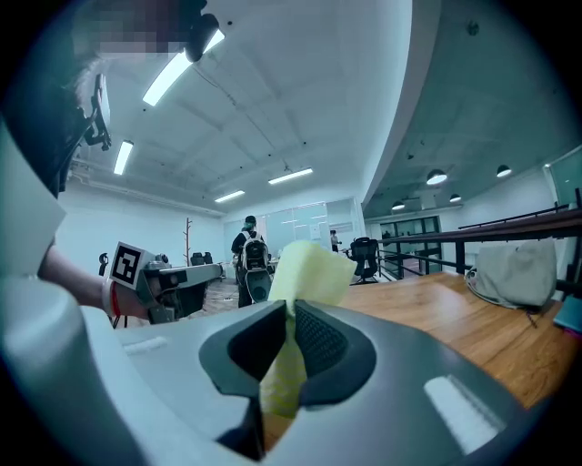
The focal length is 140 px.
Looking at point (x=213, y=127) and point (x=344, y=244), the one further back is point (x=344, y=244).
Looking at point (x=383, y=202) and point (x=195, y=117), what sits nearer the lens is point (x=195, y=117).
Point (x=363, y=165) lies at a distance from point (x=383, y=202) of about 3.3 m.
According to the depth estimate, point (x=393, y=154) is 1.5 m from the camera.
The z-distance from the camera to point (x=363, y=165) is 2.8 m.
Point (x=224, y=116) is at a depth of 2.2 m.
